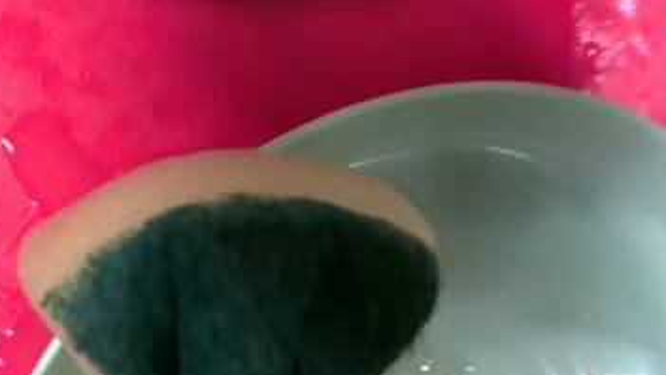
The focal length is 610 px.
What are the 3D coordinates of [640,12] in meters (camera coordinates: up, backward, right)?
(0.040, -0.154, 0.070)

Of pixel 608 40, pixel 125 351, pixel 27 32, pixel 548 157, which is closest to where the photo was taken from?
pixel 125 351

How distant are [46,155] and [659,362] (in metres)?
0.15

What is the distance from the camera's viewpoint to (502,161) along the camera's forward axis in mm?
128

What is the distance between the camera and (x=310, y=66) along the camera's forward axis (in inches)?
4.80

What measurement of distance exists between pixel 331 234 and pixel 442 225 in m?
0.05

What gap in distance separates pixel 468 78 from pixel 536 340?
62 millimetres

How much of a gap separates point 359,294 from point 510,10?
8.5 centimetres

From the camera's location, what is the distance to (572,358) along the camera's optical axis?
15.2 centimetres

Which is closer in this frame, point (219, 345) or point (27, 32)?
point (219, 345)

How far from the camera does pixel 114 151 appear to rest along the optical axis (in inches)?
4.24

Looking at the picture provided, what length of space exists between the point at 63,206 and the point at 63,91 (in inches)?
0.80

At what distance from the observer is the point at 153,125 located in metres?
0.11

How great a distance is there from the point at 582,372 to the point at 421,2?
0.310 feet

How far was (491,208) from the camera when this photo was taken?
13.2 centimetres

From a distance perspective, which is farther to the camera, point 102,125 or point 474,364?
point 474,364

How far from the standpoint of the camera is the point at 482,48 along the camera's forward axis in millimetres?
138

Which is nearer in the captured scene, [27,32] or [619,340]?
[27,32]

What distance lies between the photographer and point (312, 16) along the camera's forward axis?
12.1 centimetres

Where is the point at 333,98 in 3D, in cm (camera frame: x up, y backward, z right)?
(1.8, -12.5, -0.1)

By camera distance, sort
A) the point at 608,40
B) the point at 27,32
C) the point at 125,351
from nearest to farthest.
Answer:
the point at 125,351 → the point at 27,32 → the point at 608,40

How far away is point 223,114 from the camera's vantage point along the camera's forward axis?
116 mm

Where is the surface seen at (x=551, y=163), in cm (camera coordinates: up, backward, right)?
(0.5, -13.1, 4.3)
